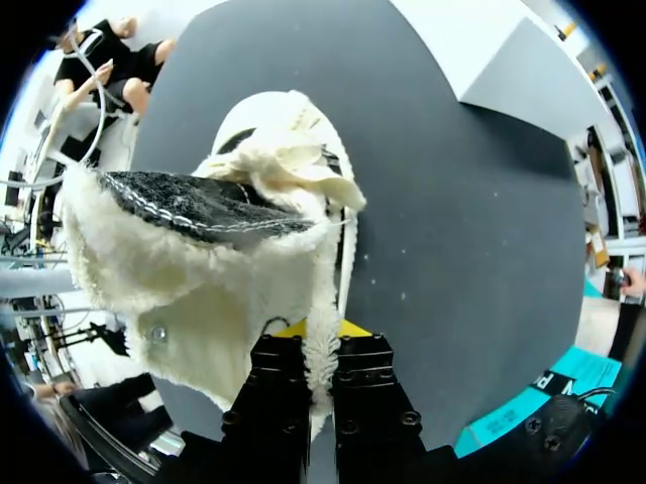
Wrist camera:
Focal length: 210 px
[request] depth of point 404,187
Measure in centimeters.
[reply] 15.7 cm
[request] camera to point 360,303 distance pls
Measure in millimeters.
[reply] 153 mm
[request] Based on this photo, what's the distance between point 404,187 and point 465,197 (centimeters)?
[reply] 6.1 cm
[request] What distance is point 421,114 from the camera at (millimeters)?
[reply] 160 mm
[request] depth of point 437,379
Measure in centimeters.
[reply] 14.5 cm
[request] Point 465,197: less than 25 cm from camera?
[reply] Yes
